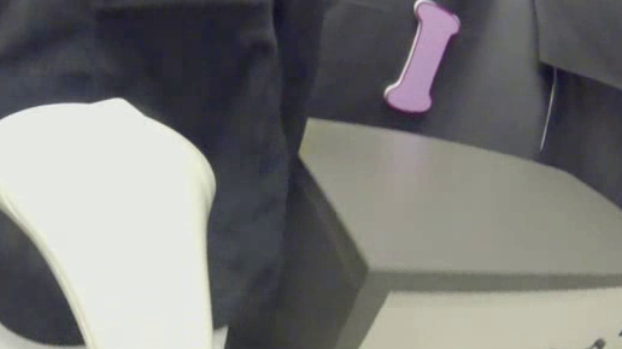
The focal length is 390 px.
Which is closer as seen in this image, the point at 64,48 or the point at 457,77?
the point at 64,48

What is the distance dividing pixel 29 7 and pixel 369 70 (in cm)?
60.3

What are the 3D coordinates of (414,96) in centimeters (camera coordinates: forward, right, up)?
(74.2, 20.7, 17.6)

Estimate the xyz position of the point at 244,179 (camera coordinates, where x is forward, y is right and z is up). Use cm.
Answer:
(20.4, -3.4, -0.3)

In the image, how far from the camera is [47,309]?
0.557ft

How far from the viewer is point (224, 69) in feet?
0.620

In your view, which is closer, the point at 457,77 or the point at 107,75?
the point at 107,75

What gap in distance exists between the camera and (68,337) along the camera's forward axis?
0.176 meters

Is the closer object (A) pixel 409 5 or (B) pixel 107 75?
(B) pixel 107 75

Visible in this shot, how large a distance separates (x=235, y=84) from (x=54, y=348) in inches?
8.41

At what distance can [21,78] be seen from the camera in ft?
0.484

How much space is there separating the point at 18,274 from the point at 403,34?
2.370 ft

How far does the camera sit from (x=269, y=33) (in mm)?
195

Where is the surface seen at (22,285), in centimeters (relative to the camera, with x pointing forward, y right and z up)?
(16.3, -15.3, -6.5)

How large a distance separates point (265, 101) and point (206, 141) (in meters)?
0.039

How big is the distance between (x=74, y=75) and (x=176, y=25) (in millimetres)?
56

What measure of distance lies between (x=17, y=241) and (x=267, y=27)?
183mm

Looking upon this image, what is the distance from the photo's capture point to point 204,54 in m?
0.183

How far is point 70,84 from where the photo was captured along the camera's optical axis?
159 mm

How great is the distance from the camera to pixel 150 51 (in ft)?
0.560

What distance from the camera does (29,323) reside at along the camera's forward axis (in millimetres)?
167
